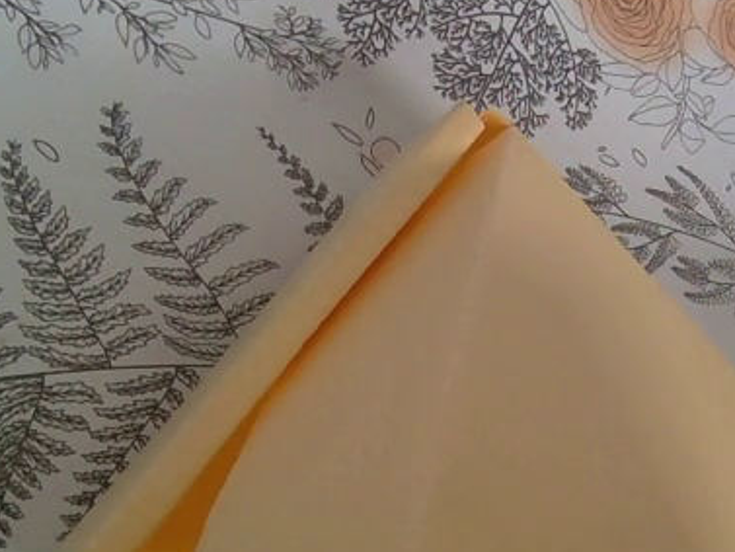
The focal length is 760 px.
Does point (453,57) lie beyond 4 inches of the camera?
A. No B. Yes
B.

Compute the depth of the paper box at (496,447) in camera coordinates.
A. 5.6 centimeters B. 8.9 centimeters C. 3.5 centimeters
B.

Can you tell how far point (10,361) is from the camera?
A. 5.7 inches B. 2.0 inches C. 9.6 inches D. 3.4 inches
A.

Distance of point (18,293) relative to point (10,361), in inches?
0.5 inches.

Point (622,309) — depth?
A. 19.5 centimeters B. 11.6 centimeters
B.

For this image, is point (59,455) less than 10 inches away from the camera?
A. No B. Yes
B.

